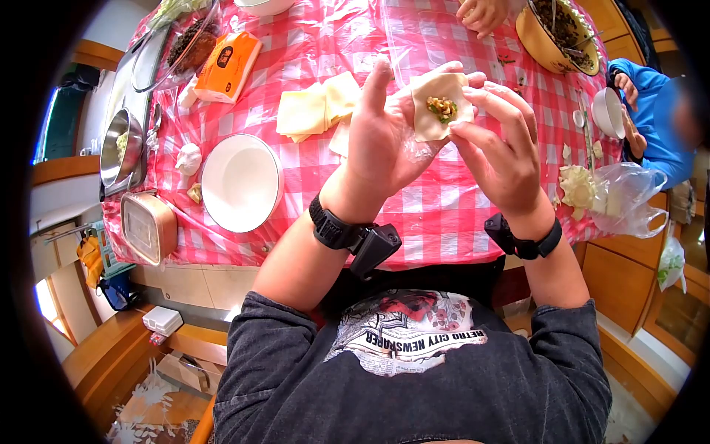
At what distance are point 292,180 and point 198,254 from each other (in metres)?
0.245

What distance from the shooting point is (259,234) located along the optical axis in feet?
1.080

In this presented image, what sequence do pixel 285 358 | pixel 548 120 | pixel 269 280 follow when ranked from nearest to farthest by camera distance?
pixel 285 358 < pixel 269 280 < pixel 548 120

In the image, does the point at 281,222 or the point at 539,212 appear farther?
the point at 281,222

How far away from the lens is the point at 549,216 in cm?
22.2

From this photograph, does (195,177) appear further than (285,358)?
Yes

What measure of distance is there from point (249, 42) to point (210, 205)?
0.266 meters

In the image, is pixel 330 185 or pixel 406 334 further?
pixel 406 334

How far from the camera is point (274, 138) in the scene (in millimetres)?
298

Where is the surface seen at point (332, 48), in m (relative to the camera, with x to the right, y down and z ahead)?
(-0.069, -0.266, 0.271)

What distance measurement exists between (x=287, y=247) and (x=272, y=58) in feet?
0.986

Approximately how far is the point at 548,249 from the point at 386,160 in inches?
9.12

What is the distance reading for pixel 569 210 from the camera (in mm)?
359

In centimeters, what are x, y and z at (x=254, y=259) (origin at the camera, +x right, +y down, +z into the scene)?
(-20.5, 6.5, 33.3)

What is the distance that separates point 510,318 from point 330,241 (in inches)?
59.15

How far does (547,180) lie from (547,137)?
84 millimetres

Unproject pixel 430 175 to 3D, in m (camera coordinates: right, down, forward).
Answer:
(0.078, -0.067, 0.325)

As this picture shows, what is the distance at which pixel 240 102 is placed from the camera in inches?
11.11

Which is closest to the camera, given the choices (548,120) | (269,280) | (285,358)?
(285,358)

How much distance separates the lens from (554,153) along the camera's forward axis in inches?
12.99

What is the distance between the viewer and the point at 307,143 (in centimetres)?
30.9

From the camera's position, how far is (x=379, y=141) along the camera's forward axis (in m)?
0.186

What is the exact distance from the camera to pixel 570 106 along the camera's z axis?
0.314 meters
